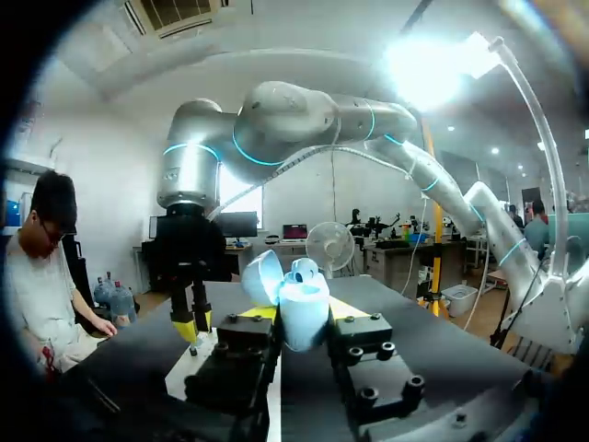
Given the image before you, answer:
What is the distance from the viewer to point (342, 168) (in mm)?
2774

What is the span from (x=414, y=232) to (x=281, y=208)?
183.6cm

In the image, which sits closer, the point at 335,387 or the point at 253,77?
the point at 335,387

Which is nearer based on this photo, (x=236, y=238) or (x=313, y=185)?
(x=236, y=238)

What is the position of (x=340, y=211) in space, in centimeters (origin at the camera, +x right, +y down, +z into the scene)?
(54.5, -20.0, 275.2)

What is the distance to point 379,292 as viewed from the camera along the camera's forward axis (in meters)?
0.52

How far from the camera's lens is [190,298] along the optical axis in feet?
1.56

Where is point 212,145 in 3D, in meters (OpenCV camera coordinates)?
(-0.133, -0.117, 0.244)

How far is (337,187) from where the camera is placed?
108.85 inches

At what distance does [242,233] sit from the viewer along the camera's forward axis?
2383 millimetres

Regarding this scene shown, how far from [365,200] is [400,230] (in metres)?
0.70

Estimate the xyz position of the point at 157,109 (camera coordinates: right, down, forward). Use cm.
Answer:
(-195.1, -155.9, 168.9)

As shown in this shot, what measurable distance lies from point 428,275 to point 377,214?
1.48m

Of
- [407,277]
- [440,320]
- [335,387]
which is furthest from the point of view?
[407,277]

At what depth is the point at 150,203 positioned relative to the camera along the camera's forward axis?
7.763 feet

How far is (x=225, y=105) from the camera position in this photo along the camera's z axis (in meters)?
2.01

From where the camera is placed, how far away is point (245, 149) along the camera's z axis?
0.794ft

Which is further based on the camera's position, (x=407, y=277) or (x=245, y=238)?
(x=245, y=238)

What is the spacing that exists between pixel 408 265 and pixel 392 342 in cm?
136.7

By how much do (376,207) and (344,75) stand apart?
1.90m

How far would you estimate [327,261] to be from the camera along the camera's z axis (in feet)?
3.87

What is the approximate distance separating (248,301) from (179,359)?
298 millimetres

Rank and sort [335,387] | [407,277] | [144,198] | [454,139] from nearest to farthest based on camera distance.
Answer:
[335,387] → [407,277] → [144,198] → [454,139]
